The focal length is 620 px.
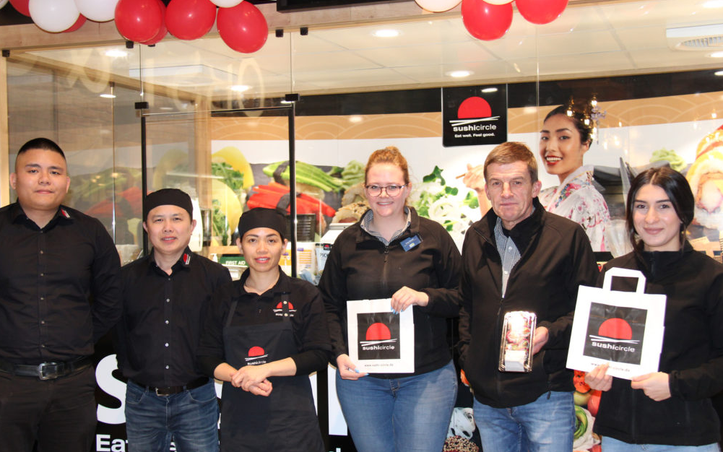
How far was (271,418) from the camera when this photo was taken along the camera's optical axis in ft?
7.95

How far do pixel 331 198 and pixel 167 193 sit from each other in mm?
2410

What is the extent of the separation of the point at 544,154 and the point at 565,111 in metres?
0.32

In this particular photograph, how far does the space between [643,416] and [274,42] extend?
3.40 metres

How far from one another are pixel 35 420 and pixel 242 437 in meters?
0.98

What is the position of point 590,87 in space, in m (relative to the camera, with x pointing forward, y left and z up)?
(4.23, -1.55, 0.93)

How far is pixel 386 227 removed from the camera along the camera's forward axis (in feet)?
8.75

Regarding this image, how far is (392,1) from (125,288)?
2.48 metres

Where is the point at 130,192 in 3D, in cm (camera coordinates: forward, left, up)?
(513, 192, 28)

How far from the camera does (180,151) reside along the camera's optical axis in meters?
4.89

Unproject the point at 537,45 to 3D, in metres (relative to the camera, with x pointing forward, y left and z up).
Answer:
(4.14, -1.17, 1.19)

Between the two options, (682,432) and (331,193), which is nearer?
(682,432)

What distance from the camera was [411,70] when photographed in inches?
189

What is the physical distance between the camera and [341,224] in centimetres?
499

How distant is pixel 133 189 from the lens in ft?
16.7

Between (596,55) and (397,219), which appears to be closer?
(397,219)

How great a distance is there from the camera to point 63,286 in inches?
108

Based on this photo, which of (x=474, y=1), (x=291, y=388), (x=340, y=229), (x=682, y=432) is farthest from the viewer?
(x=340, y=229)

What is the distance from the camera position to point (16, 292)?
266 centimetres

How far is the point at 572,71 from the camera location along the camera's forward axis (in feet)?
14.0

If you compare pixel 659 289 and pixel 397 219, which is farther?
pixel 397 219

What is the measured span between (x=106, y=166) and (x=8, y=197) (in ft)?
2.69

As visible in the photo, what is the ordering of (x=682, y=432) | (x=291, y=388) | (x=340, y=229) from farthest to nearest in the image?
(x=340, y=229)
(x=291, y=388)
(x=682, y=432)
